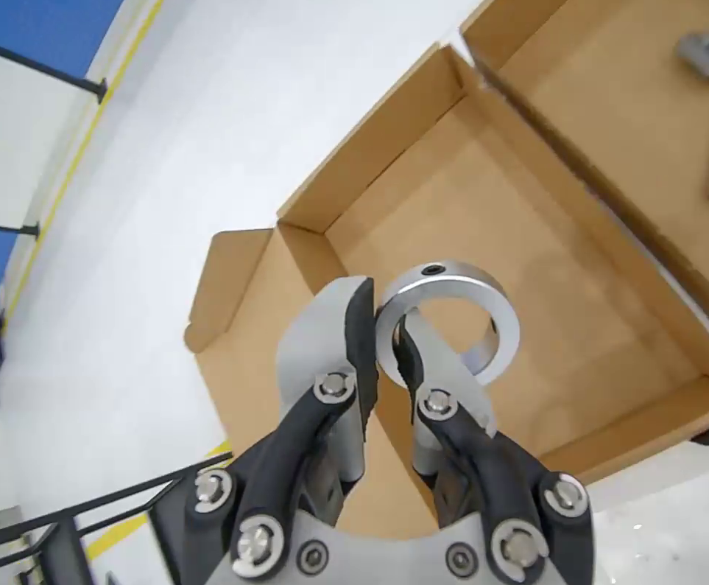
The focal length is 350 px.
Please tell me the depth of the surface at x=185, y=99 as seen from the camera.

162.9 cm

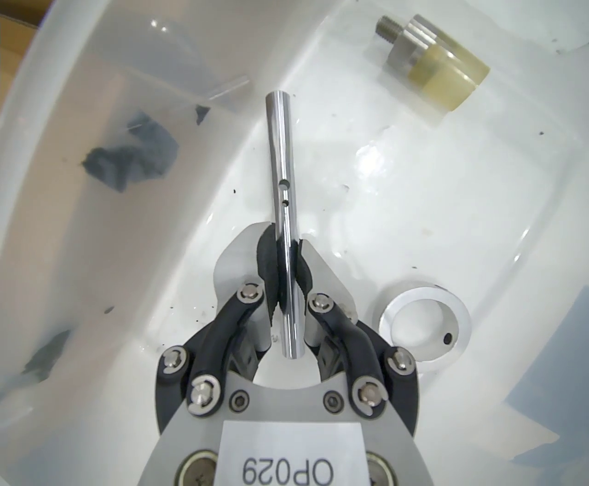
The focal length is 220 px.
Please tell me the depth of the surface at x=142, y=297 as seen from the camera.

13.6 cm

